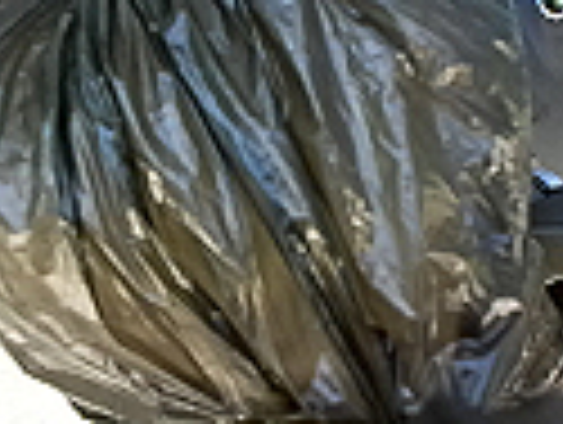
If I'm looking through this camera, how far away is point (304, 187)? 12.5 centimetres.
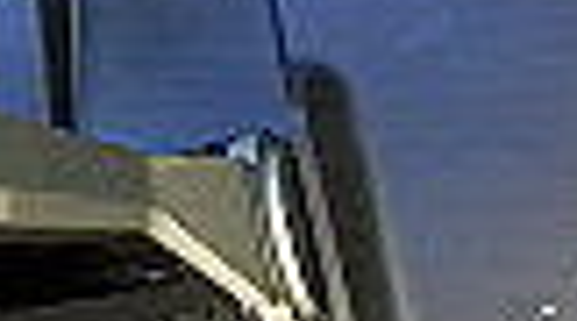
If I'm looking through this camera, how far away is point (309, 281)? 33.6 centimetres.
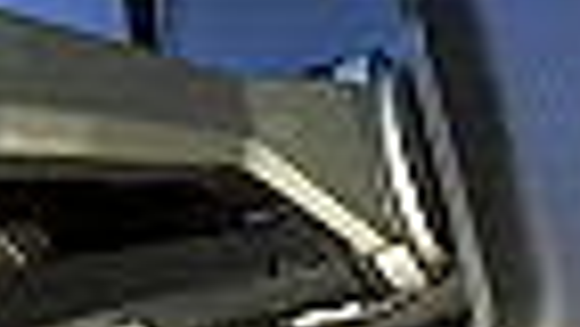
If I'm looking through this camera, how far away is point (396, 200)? 31.7 centimetres.
